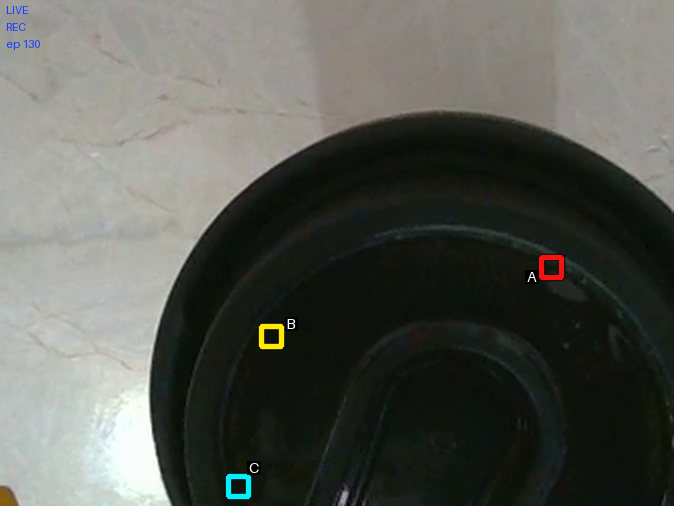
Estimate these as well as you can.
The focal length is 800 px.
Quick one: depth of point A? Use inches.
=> 4.0 in
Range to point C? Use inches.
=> 4.7 in
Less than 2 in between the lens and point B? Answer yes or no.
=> No
